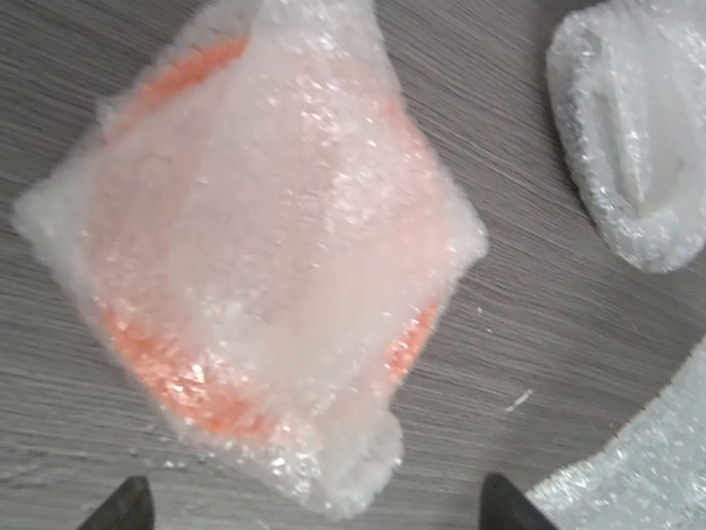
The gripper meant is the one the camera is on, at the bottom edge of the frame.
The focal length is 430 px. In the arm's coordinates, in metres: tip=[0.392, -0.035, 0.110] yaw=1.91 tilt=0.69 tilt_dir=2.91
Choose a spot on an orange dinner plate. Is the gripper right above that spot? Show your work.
Orange dinner plate: at (212, 401)
Where the gripper would land: (231, 437)
Offset right in the picture: about -0.007 m
Offset up in the picture: about 0.011 m
Picture right, in the arm's axes = (cos(yaw), sin(yaw)) = (cos(1.91), sin(1.91)) = (-0.333, 0.943)
Picture up, in the arm's axes = (-sin(yaw), cos(yaw)) = (-0.943, -0.333)
Move = offset right * picture right + offset up * picture up = -0.007 * (-0.333, 0.943) + 0.011 * (-0.943, -0.333) = (-0.008, -0.010) m
Target = tip + move = (0.392, -0.035) + (-0.008, -0.010) = (0.384, -0.045) m
Distance to move = sqrt((-0.008)^2 + (-0.010)^2) = 0.013 m
Lined up (within 0.02 m)? 0.013 < 0.02, so yes
